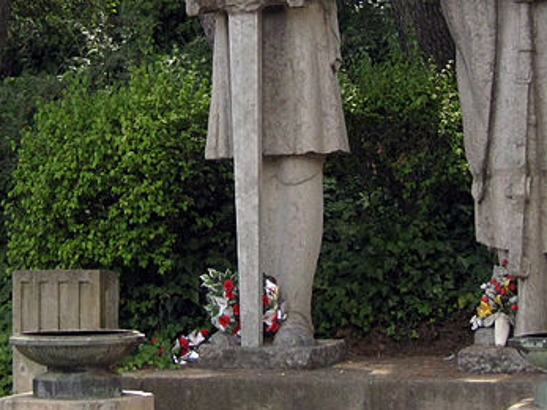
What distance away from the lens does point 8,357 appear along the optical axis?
838 cm

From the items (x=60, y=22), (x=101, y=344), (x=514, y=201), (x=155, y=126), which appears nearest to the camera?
(x=101, y=344)

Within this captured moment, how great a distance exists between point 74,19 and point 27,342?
9713mm

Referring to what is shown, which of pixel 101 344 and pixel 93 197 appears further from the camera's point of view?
pixel 93 197

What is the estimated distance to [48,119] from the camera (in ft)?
27.9

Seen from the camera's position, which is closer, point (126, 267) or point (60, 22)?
point (126, 267)

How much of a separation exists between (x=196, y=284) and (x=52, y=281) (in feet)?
3.87

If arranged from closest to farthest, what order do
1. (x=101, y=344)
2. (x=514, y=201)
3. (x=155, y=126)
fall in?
(x=101, y=344) < (x=514, y=201) < (x=155, y=126)

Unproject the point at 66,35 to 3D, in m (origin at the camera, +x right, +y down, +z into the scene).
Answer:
(-2.18, -1.79, 14.86)

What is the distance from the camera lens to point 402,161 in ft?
27.2

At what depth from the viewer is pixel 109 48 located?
13055 mm

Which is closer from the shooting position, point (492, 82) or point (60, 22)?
point (492, 82)

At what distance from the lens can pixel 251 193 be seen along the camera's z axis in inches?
282

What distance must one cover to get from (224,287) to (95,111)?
1457 mm

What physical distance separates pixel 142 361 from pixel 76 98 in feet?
5.97

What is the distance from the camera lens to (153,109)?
8334 millimetres

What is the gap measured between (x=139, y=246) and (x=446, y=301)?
180 cm

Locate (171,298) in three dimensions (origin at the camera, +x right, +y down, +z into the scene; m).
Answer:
(-0.60, 0.55, 8.39)

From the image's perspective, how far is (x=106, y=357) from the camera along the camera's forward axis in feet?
18.8

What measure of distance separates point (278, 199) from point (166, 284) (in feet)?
4.32

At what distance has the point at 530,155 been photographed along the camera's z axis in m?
6.81

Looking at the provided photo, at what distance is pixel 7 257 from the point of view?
9.12 metres

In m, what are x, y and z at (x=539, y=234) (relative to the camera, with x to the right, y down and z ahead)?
(1.28, 0.14, 6.84)
